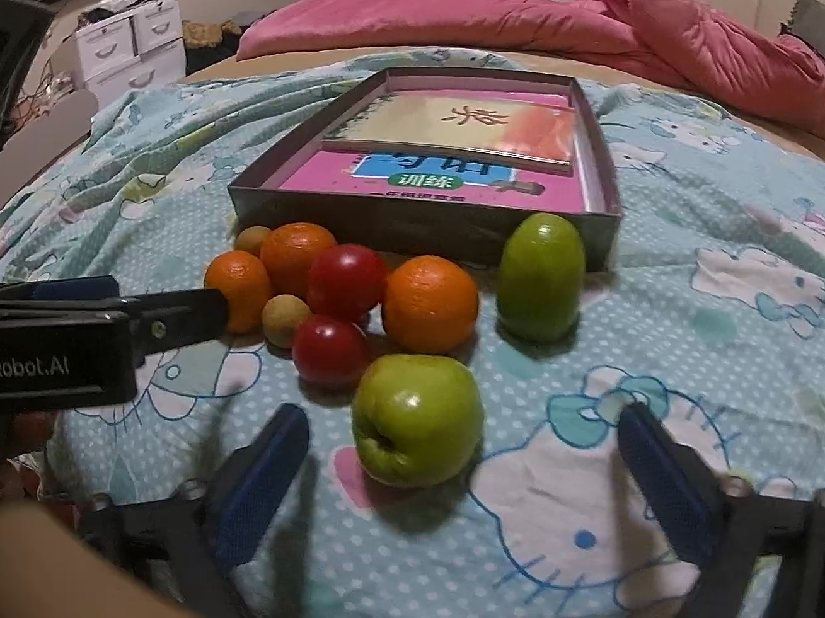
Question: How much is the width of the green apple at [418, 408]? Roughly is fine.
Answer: I'd put it at 0.04 m.

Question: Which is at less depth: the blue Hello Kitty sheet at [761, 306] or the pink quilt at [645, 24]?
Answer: The blue Hello Kitty sheet is the nearer one.

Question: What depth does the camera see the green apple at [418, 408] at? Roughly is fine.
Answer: Maybe 0.10 m.

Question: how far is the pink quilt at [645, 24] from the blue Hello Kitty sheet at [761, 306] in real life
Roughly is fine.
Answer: Roughly 0.68 m in a straight line.

